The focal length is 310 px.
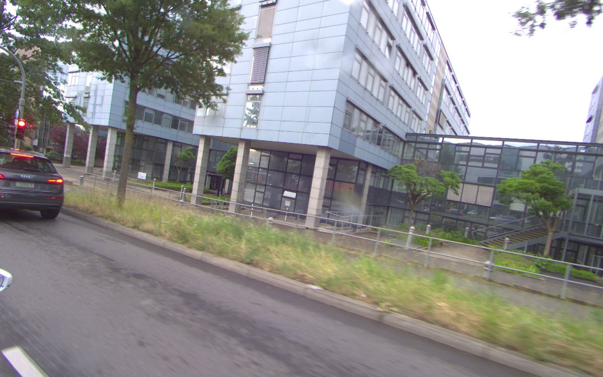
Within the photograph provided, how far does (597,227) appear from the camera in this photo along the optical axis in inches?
825

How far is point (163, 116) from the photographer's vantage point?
41.7 meters

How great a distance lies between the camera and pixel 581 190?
21.3 meters

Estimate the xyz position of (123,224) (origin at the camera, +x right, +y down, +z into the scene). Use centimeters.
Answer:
(-466, 70, 808)

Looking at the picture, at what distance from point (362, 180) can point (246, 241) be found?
20764 mm

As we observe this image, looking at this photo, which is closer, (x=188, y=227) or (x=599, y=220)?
(x=188, y=227)

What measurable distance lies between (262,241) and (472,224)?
90.3 feet

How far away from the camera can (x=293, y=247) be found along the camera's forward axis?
6.96m

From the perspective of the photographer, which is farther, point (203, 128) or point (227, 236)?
point (203, 128)

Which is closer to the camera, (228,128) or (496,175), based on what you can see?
(228,128)

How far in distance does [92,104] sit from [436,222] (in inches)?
1680

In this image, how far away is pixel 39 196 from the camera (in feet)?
23.8

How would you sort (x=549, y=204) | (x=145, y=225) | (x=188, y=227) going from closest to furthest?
(x=188, y=227), (x=145, y=225), (x=549, y=204)

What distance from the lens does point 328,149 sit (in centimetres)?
2051

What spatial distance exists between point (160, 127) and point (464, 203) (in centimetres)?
3768

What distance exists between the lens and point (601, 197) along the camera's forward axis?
2163 cm

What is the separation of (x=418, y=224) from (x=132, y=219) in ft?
92.4

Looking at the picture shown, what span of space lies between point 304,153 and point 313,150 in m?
3.35

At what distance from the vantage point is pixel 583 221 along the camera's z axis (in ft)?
69.3

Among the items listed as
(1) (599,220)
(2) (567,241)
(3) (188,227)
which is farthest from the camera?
(1) (599,220)

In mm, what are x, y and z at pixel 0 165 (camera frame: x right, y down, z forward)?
(-6386, -642, 6540)

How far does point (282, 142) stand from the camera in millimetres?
21757

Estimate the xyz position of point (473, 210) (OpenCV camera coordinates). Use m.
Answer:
(15.68, 1.19, 28.44)
